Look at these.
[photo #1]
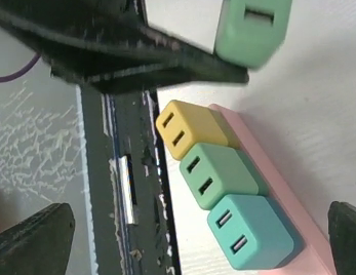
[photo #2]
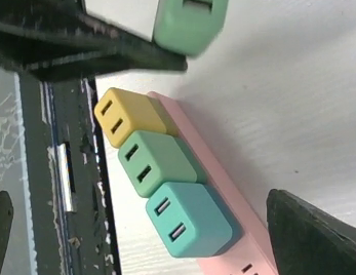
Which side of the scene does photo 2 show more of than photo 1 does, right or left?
right
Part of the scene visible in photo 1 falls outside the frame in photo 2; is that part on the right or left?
left
